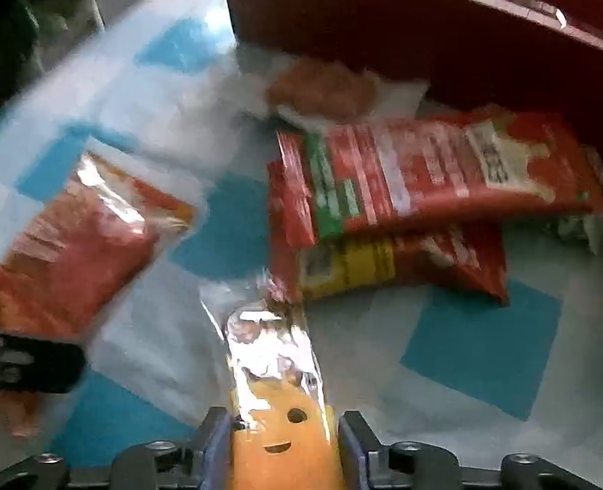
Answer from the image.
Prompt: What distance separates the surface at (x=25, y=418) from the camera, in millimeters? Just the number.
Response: 150

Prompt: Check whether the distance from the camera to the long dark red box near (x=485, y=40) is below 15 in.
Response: yes

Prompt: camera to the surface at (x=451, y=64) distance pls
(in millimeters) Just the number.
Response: 245

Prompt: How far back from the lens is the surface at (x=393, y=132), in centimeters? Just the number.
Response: 21.7

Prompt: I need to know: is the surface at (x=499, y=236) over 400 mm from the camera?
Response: no

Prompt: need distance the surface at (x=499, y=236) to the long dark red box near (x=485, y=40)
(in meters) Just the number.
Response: 0.094

